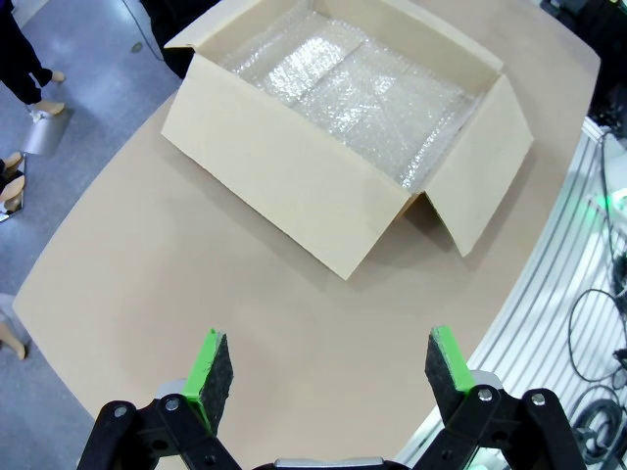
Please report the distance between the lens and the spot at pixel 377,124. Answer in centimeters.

48.8

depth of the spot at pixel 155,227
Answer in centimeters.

46.6

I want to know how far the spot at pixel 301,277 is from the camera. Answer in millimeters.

452

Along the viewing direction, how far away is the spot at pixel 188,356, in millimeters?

426

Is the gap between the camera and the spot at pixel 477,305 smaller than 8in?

no

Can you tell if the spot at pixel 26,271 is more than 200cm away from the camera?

no

